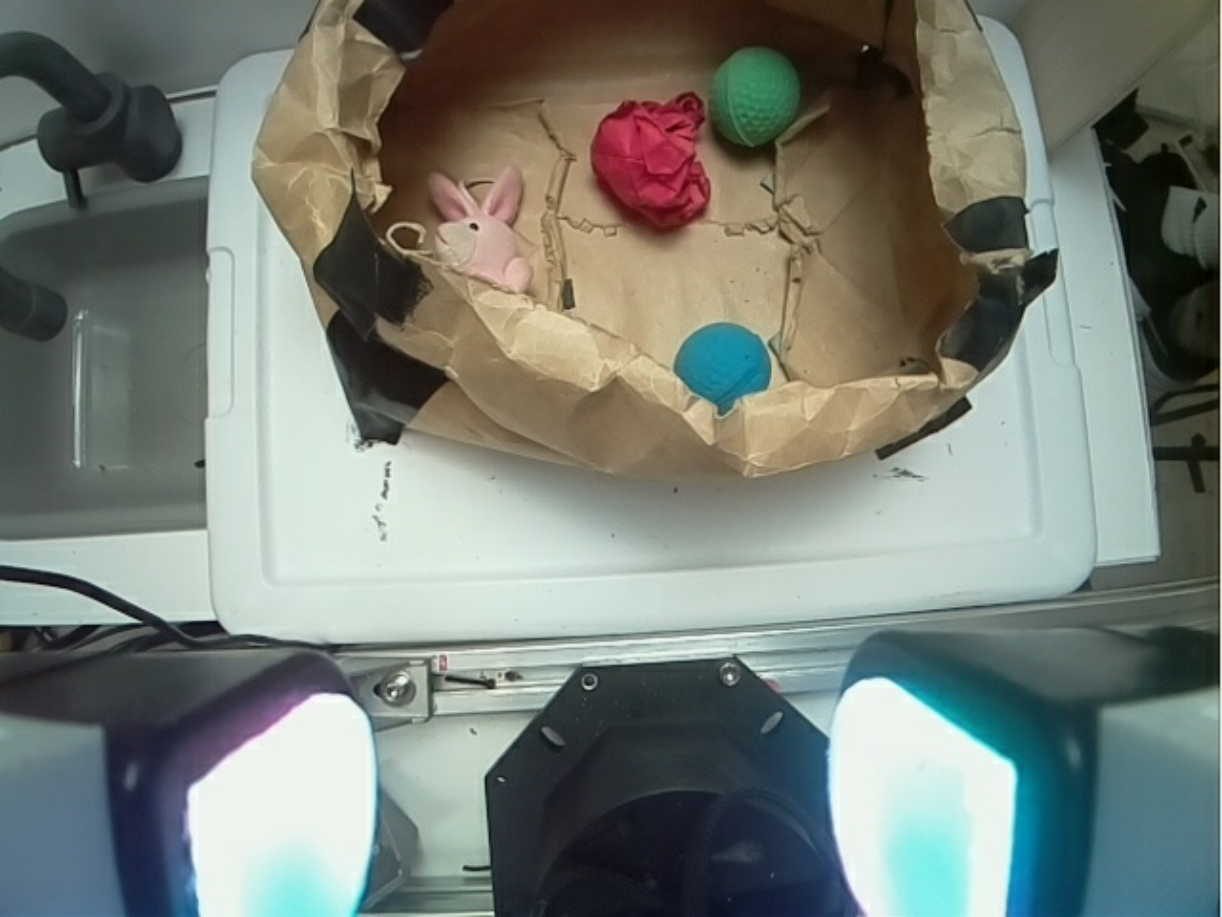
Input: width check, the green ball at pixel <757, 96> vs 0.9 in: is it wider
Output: yes
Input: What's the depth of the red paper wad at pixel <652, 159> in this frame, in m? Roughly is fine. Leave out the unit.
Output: 0.26
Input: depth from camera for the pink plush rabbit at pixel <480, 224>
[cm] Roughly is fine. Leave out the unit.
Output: 27
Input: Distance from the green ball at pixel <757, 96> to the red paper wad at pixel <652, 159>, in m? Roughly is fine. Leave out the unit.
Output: 0.06
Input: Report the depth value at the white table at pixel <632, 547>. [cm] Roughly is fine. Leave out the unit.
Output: 29
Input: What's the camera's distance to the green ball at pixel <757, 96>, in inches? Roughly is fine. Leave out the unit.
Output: 11
